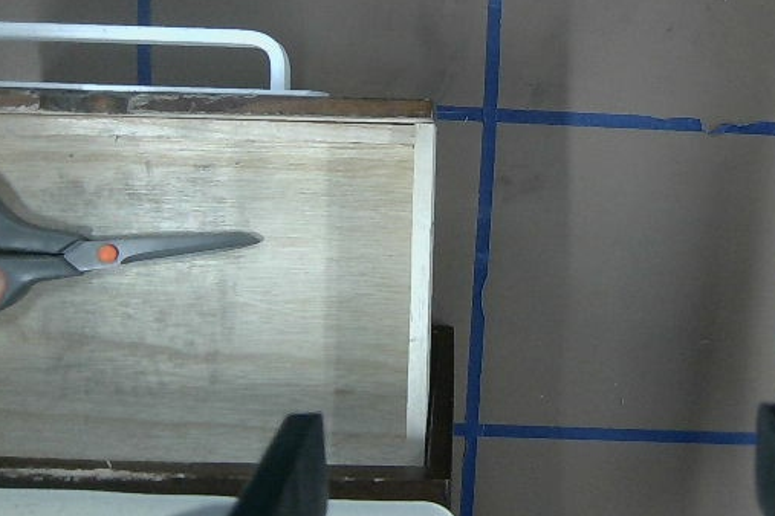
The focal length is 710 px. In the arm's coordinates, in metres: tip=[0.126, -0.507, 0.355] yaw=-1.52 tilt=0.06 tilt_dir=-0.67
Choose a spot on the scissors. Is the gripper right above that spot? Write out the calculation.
Scissors: pixel (29, 254)
Going straight down, the gripper lands at: (486, 215)
Gap right in the picture ≈ -0.253 m
Gap up in the picture ≈ 0.003 m
Picture right, in the arm's axes = (cos(yaw), sin(yaw)) = (cos(-1.52), sin(-1.52)) = (0.051, -0.999)
Picture up, in the arm's axes = (-sin(yaw), cos(yaw)) = (0.999, 0.051)
Move = gap right × picture right + gap up × picture up = -0.253 × (0.051, -0.999) + 0.003 × (0.999, 0.051) = (-0.010, 0.253) m
New position = tip + move = (0.126, -0.507) + (-0.010, 0.253) = (0.116, -0.254) m
Distance to move = √((-0.010)² + 0.253²) = 0.253 m
Lined up (within 0.02 m)? 0.253 ≥ 0.02, so no
